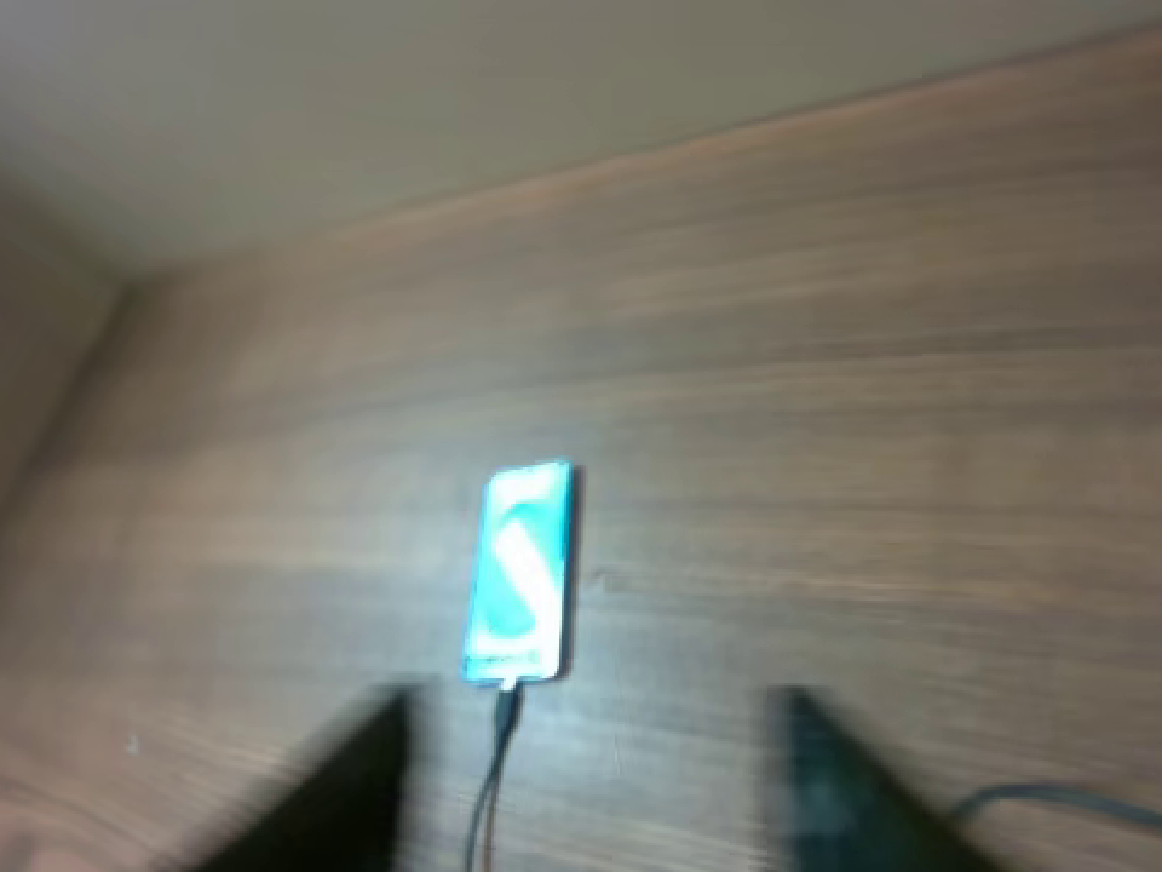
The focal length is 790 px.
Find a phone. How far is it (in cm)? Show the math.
Location: (519, 616)
Edges: (512, 682), (528, 467)
Size in pixels = √((528 - 512)² + (682 - 467)²) = 216 px
Real size ≈ 14.5 cm
Distance = focal length × real size / size in pixels = 790 × 14.5 / 216 = 53.0 cm
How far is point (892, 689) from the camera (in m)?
0.388
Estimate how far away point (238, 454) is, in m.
0.729
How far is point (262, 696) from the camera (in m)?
0.574
